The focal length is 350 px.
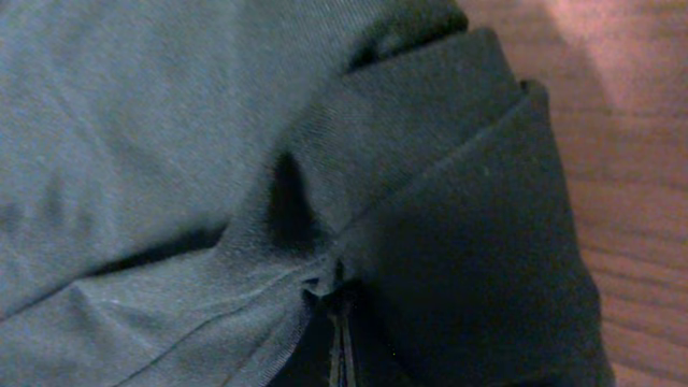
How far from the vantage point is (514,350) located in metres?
0.080

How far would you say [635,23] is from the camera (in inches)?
3.18

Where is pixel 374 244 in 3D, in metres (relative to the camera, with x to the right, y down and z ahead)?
(0.008, 0.012, 0.083)

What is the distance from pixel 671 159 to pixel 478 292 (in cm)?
5.3

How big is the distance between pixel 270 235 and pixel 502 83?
2.65 inches

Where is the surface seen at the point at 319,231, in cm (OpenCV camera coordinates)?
(-0.5, 1.0, 9.0)

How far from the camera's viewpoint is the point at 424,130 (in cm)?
8.0

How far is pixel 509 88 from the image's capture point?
0.257ft

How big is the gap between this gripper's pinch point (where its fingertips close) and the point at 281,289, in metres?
0.019

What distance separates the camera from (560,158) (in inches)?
3.41

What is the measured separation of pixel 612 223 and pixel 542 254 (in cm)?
2.1

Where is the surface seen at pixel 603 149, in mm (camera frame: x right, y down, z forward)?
(63, -10, 83)

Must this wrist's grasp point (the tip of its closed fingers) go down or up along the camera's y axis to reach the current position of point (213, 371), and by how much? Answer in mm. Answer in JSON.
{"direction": "down", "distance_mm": 24}

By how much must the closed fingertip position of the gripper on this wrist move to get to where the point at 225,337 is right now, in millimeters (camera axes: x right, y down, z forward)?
(-36, 11, 15)

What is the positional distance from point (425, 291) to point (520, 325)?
0.074 feet

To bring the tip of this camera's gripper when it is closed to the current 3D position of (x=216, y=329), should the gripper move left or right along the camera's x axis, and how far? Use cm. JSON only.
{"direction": "left", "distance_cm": 3.9}

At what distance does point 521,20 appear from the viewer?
90 mm

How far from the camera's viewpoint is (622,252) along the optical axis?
0.269 ft

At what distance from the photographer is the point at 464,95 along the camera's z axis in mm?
78

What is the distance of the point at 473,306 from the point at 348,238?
0.108ft

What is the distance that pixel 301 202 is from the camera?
0.091 metres
